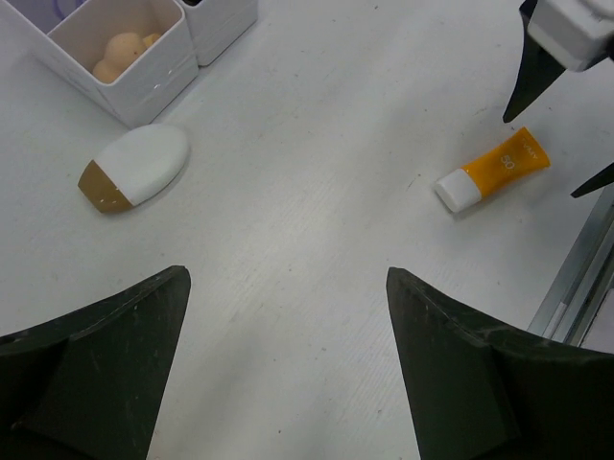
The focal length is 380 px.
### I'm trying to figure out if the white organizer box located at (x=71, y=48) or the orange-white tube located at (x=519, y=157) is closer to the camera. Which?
The white organizer box

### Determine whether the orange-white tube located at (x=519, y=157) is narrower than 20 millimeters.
Nope

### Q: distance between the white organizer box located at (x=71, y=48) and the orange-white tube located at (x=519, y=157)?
Approximately 39.6 centimeters

